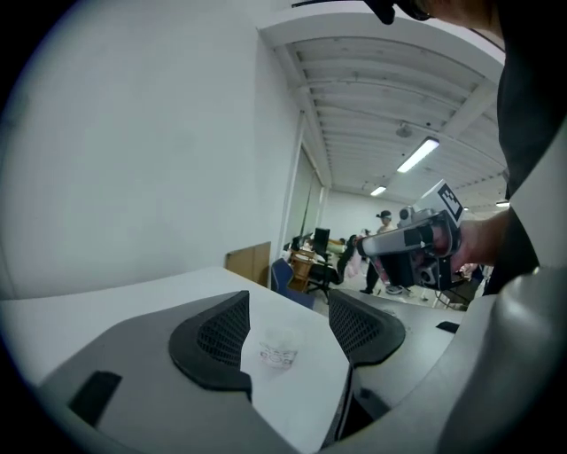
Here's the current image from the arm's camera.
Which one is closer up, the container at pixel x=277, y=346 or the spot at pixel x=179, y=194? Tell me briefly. The nearer one is the container at pixel x=277, y=346.
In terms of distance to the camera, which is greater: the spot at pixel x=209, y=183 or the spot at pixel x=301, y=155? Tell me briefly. The farther one is the spot at pixel x=301, y=155.
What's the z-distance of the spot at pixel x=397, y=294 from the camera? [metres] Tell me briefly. It's about 2.30 meters away.
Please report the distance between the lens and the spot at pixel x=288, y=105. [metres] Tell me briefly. Close to 1.15 meters.
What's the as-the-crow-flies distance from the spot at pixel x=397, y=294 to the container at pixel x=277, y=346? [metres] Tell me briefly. It's about 3.49 meters.
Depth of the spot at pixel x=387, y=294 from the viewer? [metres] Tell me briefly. Estimated at 2.33 meters.
